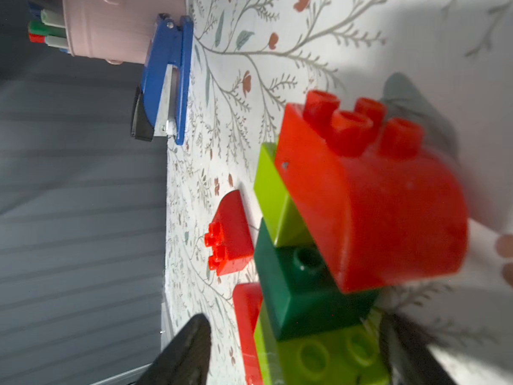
Report fingertip-to-blue stapler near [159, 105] range.

Approx. 33.1 cm

